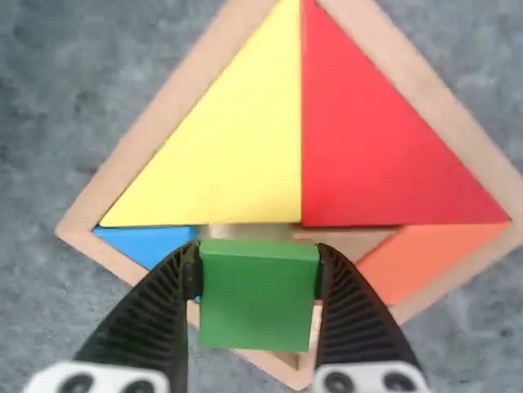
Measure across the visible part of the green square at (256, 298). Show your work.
Actual size ≈ 3.7 cm
Edges: (254, 348), (260, 240)
Apparent size = √((260 - 254)² + (348 - 240)²) = 108 px
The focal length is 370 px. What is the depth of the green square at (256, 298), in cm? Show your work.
Depth = focal length × actual size / apparent size = 370 × 3.7 / 108 = 12.7 cm
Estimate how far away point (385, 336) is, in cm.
8.7
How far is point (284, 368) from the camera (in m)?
0.159
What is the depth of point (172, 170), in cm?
11.8
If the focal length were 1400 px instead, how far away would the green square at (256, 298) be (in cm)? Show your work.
Depth = focal length × actual size / apparent size = 1400 × 3.7 / 108 = 48.0 cm
